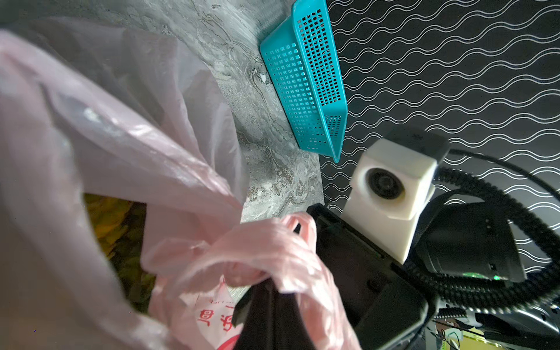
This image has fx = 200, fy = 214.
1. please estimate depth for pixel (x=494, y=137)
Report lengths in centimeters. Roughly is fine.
50 cm
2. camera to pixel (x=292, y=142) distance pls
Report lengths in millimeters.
524 mm
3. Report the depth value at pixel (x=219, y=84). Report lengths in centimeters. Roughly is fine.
31 cm
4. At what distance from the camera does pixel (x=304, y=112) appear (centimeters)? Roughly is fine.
46 cm
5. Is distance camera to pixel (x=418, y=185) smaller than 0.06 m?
Nope
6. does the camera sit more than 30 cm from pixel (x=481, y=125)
Yep
